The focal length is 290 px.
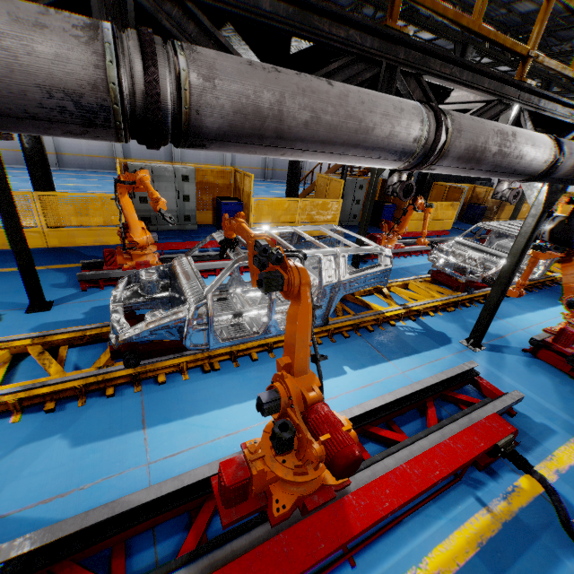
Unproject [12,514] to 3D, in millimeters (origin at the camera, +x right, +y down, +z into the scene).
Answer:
(-2539, 2100, 2650)

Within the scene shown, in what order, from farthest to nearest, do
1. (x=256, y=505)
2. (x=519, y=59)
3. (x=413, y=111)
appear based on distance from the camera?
(x=519, y=59) > (x=256, y=505) > (x=413, y=111)

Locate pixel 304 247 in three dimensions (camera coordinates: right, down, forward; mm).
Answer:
(389, -867, 6379)

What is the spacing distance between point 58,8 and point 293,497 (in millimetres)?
4972

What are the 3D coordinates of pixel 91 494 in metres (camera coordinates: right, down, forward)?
(-1.94, 2.07, 2.86)

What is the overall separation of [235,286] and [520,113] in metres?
5.08

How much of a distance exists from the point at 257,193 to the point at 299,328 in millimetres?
18717

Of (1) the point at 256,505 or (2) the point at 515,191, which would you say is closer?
(1) the point at 256,505

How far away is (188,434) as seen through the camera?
3.54 metres

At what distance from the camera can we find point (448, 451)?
9.95 ft

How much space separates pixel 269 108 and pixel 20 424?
444 centimetres

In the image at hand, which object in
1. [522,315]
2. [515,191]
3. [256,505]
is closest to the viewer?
[256,505]

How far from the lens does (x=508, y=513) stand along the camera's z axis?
312 centimetres

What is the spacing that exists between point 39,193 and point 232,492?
8855 millimetres

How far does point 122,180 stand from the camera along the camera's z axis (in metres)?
5.55

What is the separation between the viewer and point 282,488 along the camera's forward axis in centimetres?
266

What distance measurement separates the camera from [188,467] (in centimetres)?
319

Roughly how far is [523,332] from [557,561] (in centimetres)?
513

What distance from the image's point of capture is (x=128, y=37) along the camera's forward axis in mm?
1272

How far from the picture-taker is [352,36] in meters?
2.16

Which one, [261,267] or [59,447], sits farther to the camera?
[59,447]

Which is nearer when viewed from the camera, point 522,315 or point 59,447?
point 59,447

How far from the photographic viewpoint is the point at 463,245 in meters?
8.45
